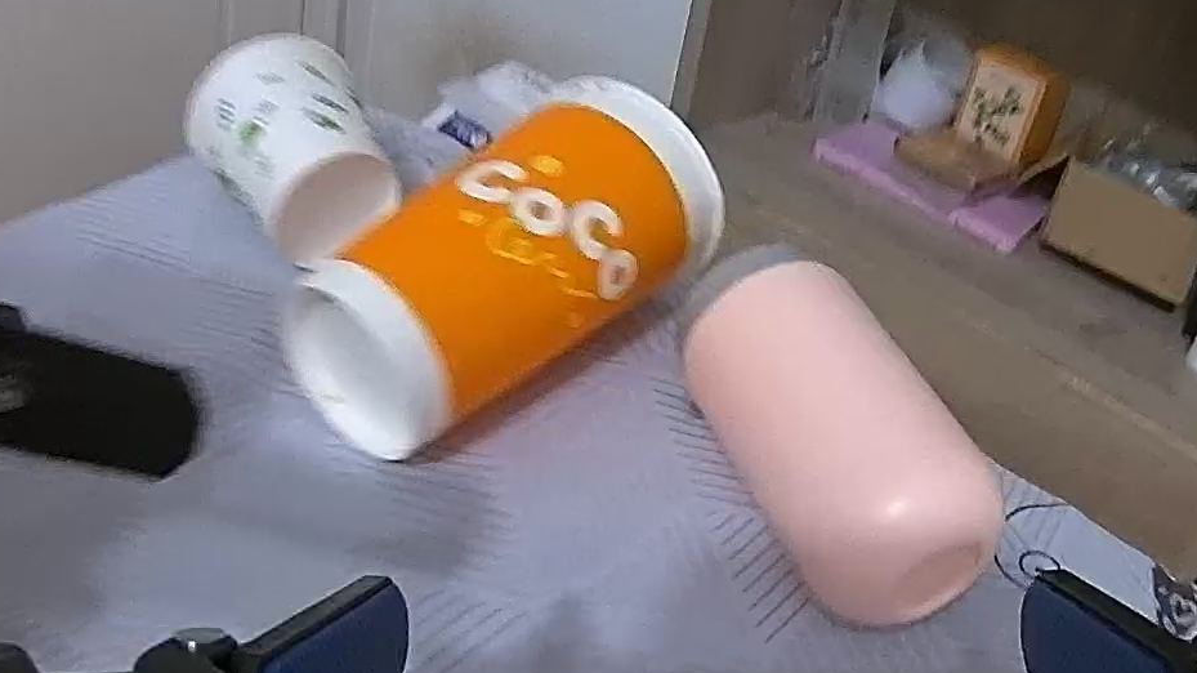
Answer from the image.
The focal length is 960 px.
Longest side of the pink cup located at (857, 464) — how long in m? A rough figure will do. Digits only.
0.12
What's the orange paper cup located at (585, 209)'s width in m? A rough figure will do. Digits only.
0.06
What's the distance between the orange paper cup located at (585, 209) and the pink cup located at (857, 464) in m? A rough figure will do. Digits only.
0.11
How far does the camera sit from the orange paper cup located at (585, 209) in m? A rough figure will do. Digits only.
0.29
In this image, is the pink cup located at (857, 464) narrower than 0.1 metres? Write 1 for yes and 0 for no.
1
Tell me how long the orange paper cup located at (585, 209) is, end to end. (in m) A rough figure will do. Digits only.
0.15
